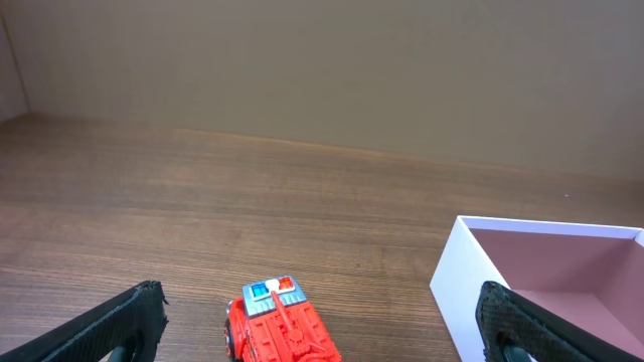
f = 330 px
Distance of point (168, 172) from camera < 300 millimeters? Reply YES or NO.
NO

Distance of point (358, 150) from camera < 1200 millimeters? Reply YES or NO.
YES

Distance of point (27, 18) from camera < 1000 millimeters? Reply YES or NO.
YES

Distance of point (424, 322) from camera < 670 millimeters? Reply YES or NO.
YES

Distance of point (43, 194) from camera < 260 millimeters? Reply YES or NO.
NO

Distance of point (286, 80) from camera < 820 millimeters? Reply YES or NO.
YES

